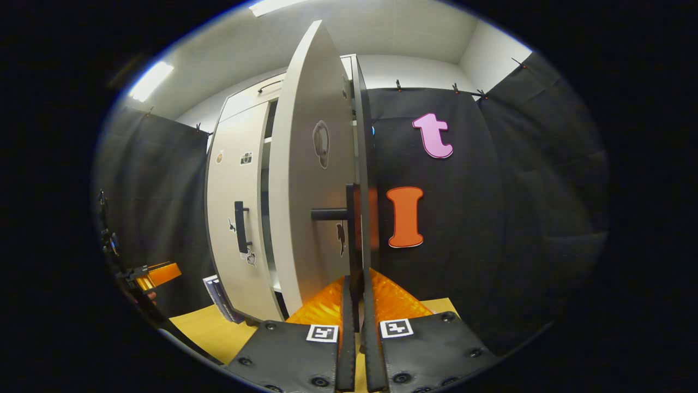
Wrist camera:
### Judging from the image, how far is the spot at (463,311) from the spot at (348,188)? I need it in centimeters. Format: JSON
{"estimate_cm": 108.8}

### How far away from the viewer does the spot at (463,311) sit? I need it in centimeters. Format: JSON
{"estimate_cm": 63.5}

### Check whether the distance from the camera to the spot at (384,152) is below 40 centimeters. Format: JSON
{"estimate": false}

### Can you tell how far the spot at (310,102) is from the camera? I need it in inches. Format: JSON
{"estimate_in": 5.1}

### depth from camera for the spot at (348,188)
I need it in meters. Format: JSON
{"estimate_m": 0.126}

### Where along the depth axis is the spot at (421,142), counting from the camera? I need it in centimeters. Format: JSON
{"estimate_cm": 75.4}

